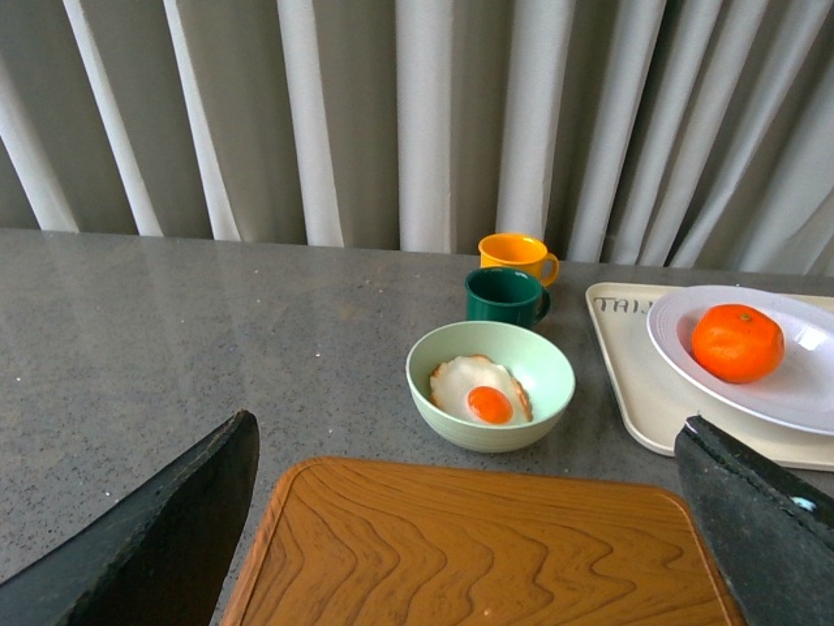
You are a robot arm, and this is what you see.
### How deep is the orange at pixel (736, 342) relative to the fingertips, in the gripper's pointing direction?
[A] 30.6 cm [B] 14.2 cm [C] 6.6 cm [D] 3.1 cm
A

### Tell me the sideways distance I'd have to cover to line up with the orange at pixel (736, 342).
[A] 27.4 cm right [B] 27.4 cm left
A

